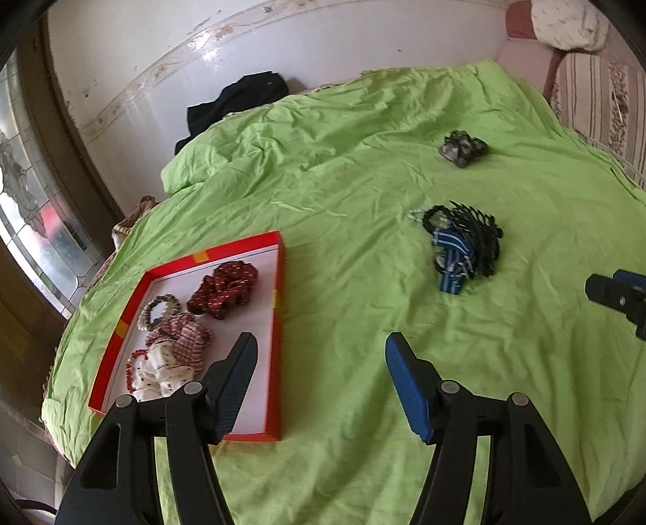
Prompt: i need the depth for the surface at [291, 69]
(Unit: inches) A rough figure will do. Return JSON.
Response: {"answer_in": 27}

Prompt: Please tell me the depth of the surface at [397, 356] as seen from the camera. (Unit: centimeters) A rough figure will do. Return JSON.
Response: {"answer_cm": 9}

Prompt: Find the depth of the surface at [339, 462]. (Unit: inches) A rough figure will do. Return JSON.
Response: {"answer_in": 5}

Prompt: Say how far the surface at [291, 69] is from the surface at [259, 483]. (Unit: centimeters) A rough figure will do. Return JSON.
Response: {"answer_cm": 100}

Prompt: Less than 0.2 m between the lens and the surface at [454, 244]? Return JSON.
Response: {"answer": false}

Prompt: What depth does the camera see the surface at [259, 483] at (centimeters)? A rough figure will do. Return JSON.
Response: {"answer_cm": 13}

